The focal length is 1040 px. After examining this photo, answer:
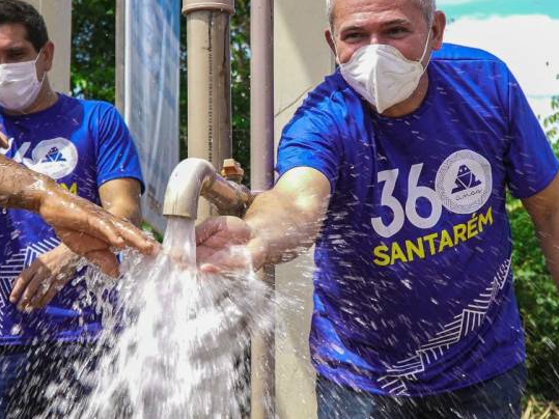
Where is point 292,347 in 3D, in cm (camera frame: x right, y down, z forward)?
(7, 70, 528)

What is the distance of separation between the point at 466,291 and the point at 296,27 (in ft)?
9.04

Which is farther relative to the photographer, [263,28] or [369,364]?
[263,28]

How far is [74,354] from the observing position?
343cm

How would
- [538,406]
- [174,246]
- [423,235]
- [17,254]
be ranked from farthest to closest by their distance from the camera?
1. [538,406]
2. [17,254]
3. [423,235]
4. [174,246]

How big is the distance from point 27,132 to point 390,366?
63.7 inches

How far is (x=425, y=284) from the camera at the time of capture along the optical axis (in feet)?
9.27

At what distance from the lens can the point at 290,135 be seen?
112 inches

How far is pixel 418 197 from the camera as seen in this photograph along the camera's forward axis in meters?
2.81

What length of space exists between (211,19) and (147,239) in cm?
132

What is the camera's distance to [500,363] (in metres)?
2.89

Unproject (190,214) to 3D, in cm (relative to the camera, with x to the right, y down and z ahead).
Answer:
(-19, 1, 221)

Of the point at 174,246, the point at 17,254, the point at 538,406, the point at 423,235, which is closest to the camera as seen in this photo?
the point at 174,246

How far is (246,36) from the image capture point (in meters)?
12.2

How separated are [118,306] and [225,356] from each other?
446mm

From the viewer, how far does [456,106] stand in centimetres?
294

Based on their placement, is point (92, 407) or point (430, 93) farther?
point (92, 407)

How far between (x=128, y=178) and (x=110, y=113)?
287mm

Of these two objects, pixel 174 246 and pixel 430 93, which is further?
pixel 430 93

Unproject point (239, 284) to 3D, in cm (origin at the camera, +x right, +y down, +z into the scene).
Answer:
(-11, 20, 280)

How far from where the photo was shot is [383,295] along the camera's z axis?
2842 millimetres

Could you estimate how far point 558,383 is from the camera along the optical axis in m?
8.38

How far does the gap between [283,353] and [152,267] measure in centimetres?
288
